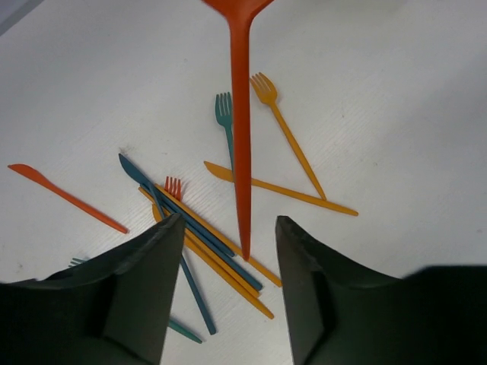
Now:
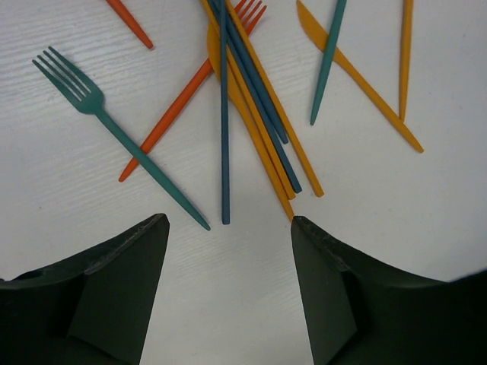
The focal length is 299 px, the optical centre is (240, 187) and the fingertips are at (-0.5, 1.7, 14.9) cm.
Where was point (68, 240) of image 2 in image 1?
out of view
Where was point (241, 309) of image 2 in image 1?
out of view
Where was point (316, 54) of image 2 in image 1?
[231, 186]
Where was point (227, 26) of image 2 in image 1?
[162, 198]
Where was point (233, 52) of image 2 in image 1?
[172, 213]
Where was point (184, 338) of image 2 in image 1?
out of view
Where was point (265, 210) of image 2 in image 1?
[241, 312]
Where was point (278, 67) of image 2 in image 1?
[208, 207]
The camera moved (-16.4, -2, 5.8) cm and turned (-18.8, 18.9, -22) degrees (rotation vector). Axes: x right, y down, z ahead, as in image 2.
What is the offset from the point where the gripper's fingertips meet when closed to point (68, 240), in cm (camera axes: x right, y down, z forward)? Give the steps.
In image 1: out of view, so can't triangulate
Estimated depth ≈ 24.1 cm
Right of the camera ≈ -14.0 cm
Down from the camera ≈ 4.4 cm
From the fingertips = (right, down, depth) - fingertips = (-14.0, 4.4, 24.1) - (-0.5, 1.7, 14.9) = (-13.5, 2.7, 9.2) cm
Between the fingers? no
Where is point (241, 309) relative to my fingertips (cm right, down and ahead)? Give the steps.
In image 1: out of view, so can't triangulate
Estimated depth ≈ 29.3 cm
Right of the camera = (x - centre x) · depth / focal length = (241 - 240) · 29.3 / 299 = 0.1 cm
Down from the camera = (y - centre y) · depth / focal length = (309 - 187) · 29.3 / 299 = 12.0 cm
From the fingertips = (right, down, depth) - fingertips = (0.1, 12.0, 29.3) - (-0.5, 1.7, 14.9) = (0.6, 10.3, 14.4) cm
Between the fingers? no
